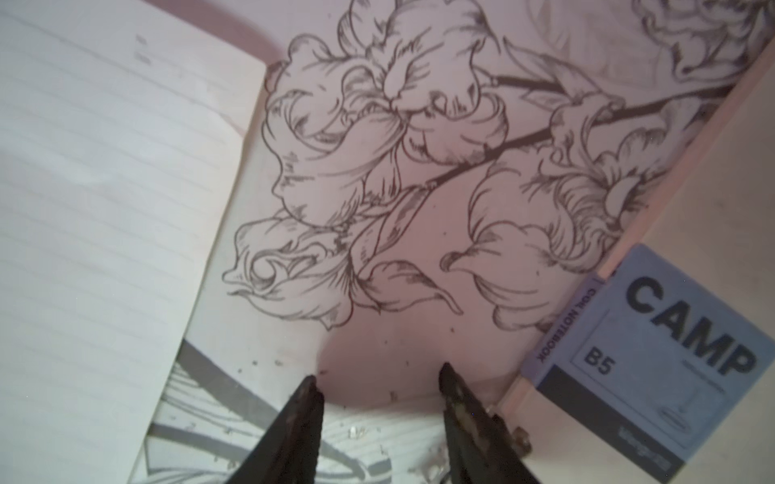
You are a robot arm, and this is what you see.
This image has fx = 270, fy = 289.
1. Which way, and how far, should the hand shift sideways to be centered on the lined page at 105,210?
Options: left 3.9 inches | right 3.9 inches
left 3.9 inches
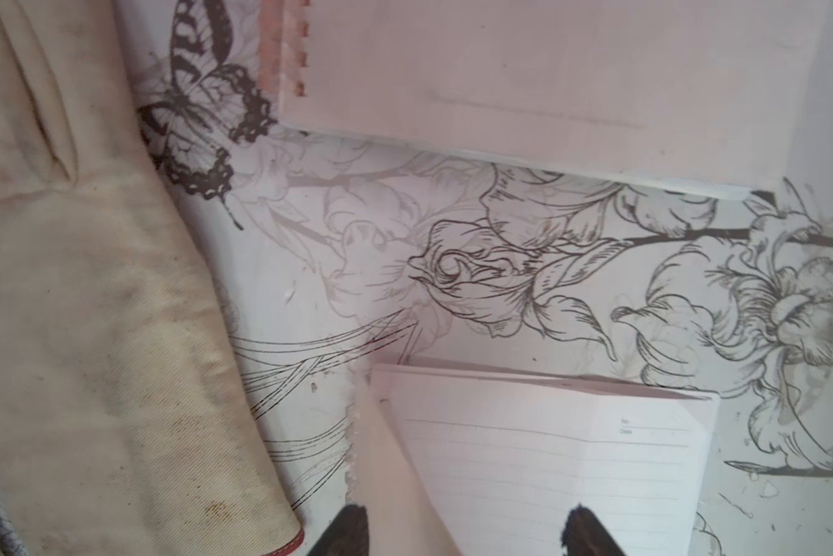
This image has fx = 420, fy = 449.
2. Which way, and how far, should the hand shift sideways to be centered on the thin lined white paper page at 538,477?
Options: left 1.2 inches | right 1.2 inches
right 1.2 inches
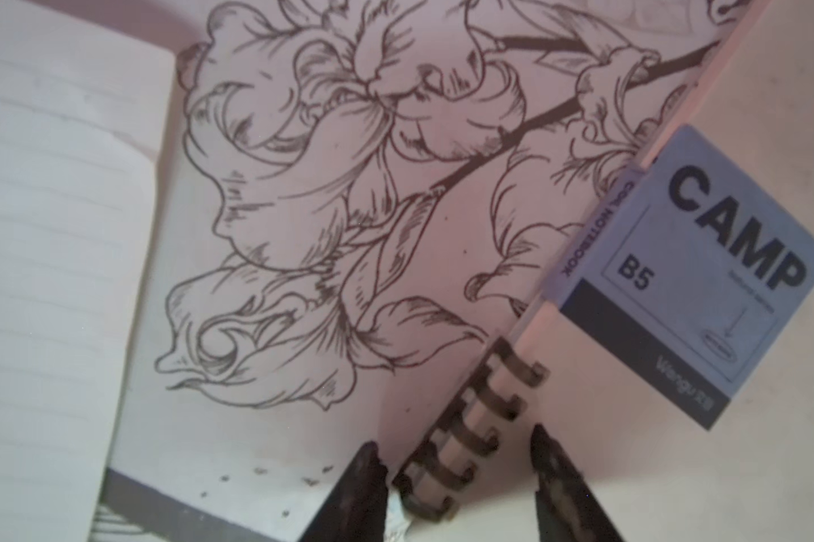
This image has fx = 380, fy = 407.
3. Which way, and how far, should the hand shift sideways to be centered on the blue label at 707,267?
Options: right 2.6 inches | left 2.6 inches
right 2.6 inches
